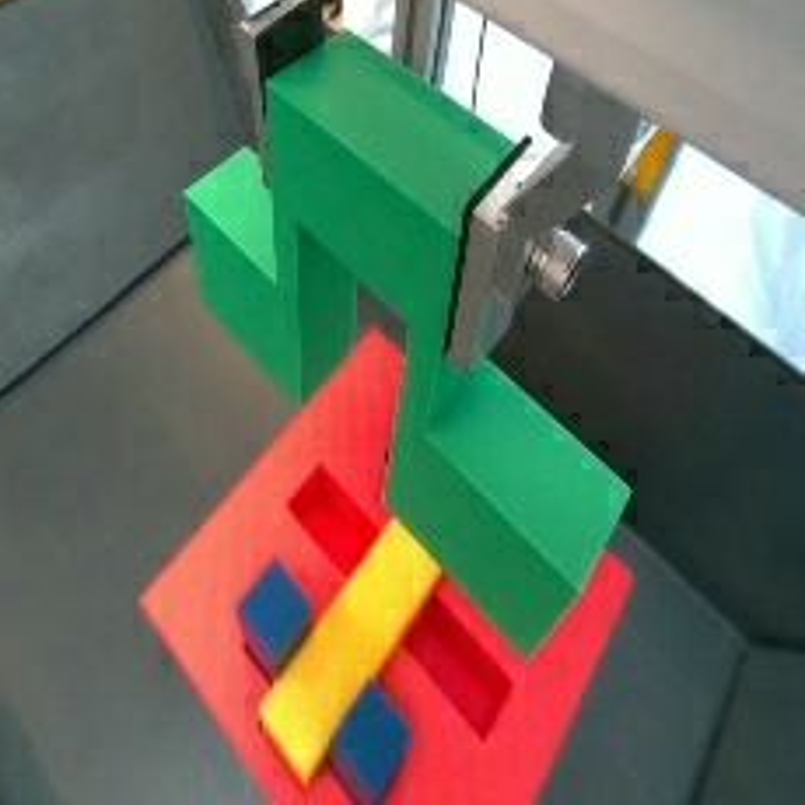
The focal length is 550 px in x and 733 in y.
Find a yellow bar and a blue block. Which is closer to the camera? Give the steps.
Yellow bar: at (351, 642), depth ≈ 31.0 cm
Blue block: at (372, 743), depth ≈ 26.3 cm
Comparison: 26.3 < 31.0
Answer: blue block
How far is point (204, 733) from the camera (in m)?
0.359
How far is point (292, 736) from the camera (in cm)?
28.8
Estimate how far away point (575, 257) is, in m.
0.104
